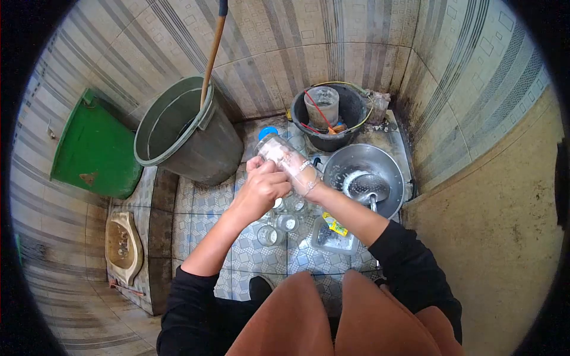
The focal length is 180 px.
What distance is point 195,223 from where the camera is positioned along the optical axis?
0.813 metres

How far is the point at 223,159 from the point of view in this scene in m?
0.721

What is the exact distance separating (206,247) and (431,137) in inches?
28.41

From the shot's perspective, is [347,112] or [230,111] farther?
[230,111]

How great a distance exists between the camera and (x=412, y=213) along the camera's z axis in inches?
19.56

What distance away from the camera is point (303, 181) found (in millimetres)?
316

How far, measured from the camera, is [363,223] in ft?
0.979

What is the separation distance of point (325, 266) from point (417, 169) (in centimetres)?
54.2

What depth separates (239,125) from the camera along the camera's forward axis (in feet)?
3.000

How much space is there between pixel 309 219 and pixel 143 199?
2.787 ft

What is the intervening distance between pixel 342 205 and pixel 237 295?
0.662 m

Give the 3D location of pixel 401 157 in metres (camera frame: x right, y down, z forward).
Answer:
(0.509, -0.122, 0.719)

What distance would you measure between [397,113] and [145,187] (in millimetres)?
1362

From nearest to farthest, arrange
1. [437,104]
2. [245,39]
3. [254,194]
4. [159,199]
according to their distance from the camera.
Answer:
[254,194] < [437,104] < [245,39] < [159,199]

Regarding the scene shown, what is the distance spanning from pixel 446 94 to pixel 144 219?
4.337ft

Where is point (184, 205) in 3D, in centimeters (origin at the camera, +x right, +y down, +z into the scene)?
(-56.3, 11.9, 85.1)

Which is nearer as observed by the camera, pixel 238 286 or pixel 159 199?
pixel 238 286

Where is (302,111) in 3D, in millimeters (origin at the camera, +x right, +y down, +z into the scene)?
(50, -298, 706)

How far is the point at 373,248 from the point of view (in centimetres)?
30.9

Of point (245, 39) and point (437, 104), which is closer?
point (437, 104)

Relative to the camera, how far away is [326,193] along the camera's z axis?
31.1 centimetres

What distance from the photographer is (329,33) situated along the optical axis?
17.67 inches

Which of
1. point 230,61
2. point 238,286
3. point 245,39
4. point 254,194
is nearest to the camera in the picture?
point 254,194
